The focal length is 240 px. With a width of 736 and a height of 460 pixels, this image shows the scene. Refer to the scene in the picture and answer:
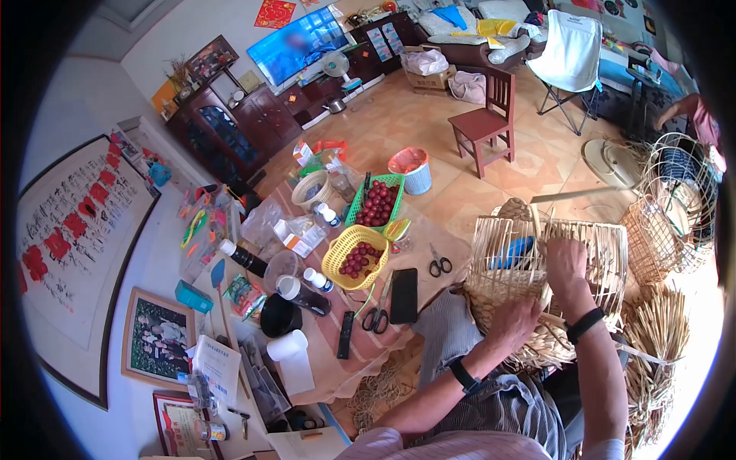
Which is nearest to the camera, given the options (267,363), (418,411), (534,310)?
(418,411)

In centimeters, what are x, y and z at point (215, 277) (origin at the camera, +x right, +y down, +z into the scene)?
(-76.9, 20.2, 94.2)

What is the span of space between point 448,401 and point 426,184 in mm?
1217

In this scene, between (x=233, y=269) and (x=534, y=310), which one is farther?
(x=233, y=269)

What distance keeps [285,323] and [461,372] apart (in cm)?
67.5

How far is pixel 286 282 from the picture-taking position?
0.583 meters

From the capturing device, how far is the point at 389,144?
6.007 feet

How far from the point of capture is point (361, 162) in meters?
1.867

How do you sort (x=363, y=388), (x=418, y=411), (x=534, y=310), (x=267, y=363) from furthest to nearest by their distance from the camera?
(x=363, y=388) → (x=267, y=363) → (x=534, y=310) → (x=418, y=411)

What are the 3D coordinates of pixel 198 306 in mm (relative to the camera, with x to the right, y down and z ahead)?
(-768, 312, 787)

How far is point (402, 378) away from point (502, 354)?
0.699 m

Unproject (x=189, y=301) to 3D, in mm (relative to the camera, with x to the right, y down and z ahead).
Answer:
(-795, 283, 753)

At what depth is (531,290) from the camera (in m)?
0.401

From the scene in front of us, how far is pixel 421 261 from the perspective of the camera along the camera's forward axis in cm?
67.5

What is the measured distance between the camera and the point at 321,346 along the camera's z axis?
65.7 cm

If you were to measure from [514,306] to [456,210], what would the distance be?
0.925 meters

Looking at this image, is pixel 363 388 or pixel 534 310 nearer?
pixel 534 310

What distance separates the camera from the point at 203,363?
59.9 cm

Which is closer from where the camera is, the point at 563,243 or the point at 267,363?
the point at 563,243

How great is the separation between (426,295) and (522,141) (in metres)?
1.222

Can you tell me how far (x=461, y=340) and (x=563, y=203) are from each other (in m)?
0.998

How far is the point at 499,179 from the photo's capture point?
1.220 meters

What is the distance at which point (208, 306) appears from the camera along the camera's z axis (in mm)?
825
